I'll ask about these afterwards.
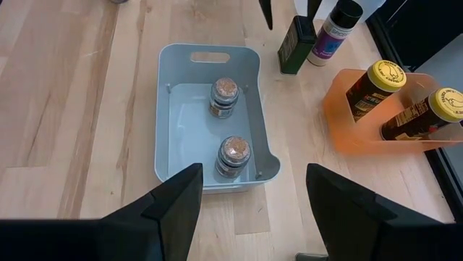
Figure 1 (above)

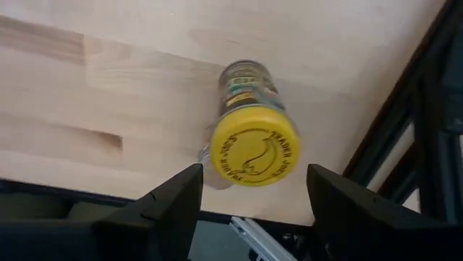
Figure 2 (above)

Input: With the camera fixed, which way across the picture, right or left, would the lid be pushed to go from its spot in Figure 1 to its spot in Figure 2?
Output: left
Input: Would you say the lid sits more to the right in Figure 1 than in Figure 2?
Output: yes
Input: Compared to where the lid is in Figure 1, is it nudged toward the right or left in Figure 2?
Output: left
